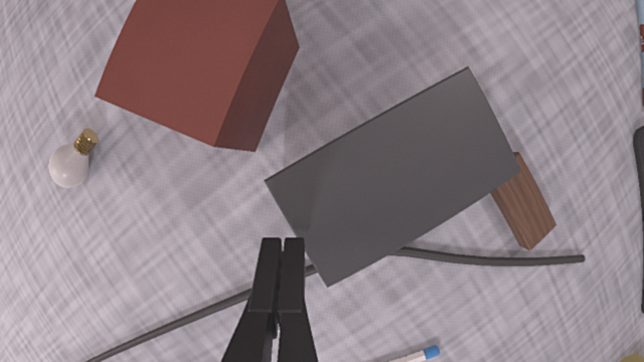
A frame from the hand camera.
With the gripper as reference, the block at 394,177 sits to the right.
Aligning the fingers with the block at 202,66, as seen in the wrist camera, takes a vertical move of 59 mm up.
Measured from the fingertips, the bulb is 141 mm away.
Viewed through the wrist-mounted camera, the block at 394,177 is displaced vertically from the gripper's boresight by 19 mm up.
